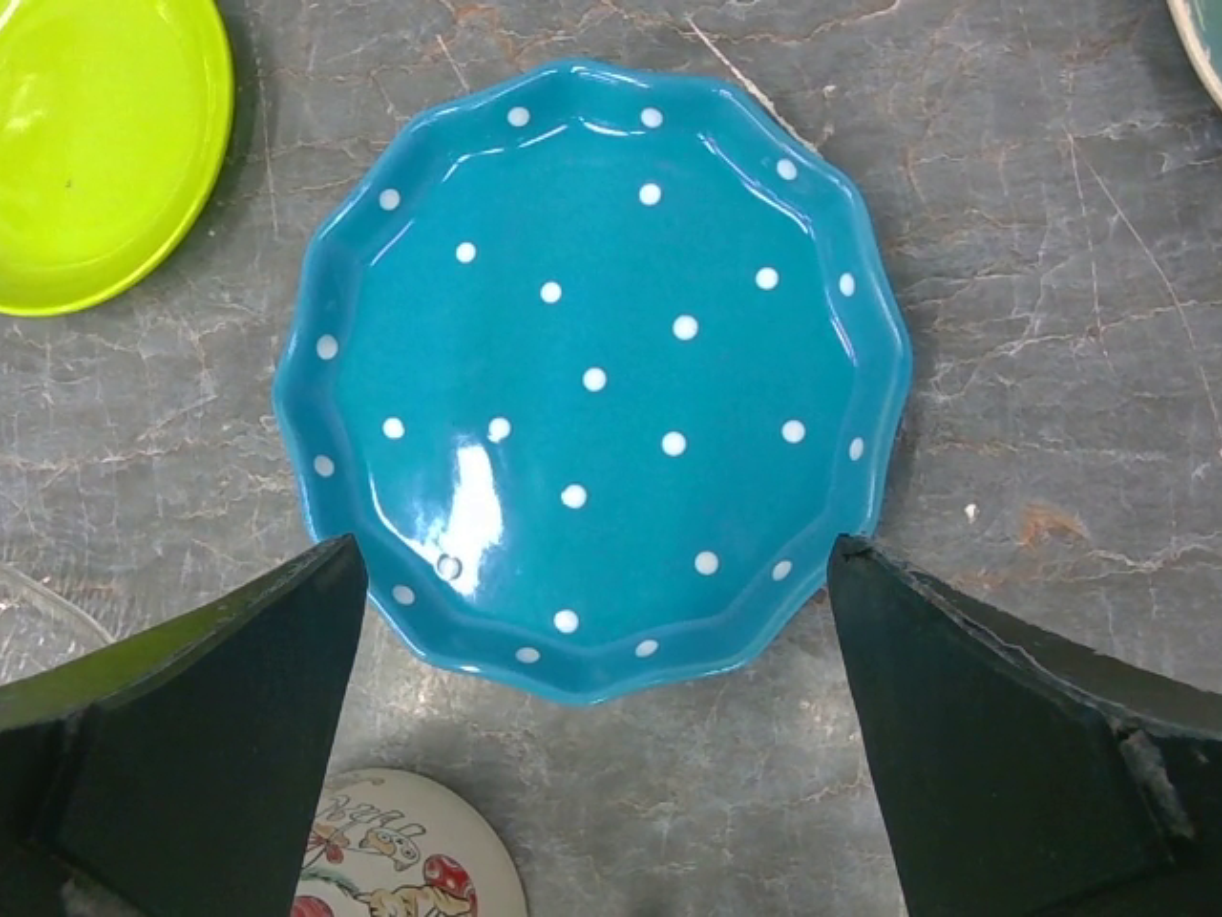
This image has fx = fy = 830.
<question>Depth estimate for the lime-green plate at (52,132), please.
(a) 51.8 centimetres
(b) 85.1 centimetres
(c) 19.2 centimetres
(d) 31.5 centimetres</question>
<answer>(d) 31.5 centimetres</answer>
<question>The blue dotted plate at (592,377) width?
(a) 36.4 centimetres
(b) 19.2 centimetres</question>
<answer>(b) 19.2 centimetres</answer>
<question>Could you tell me how far apart the blue dotted plate at (592,377) and the lime-green plate at (52,132) really are?
(a) 13.8 centimetres
(b) 40.6 centimetres
(c) 69.5 centimetres
(d) 23.7 centimetres</question>
<answer>(d) 23.7 centimetres</answer>
